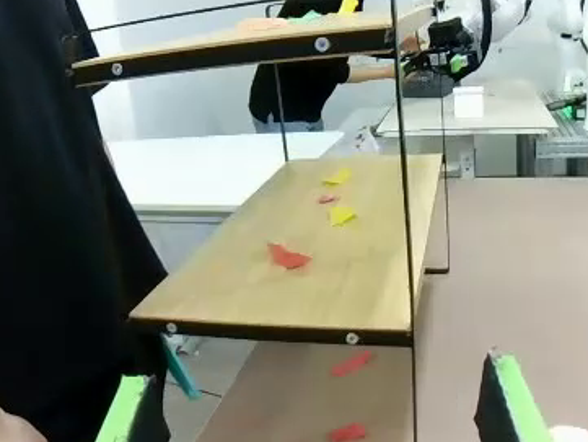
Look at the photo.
Relative to the camera, is the shelf at pixel x=292, y=276 farther off than point x=88, y=247? True or false?
false

For point x=499, y=278 and point x=219, y=204, which is farther from the camera?
point x=219, y=204

Could you check if point x=383, y=168 is closer to the camera than 0.35 m? True or false?
false

Find the distance between point x=258, y=229 and the camera. Use meters. Number only.
0.538

Where along the depth axis is point x=492, y=248, counting from the camera (meters)? Number only.
0.807

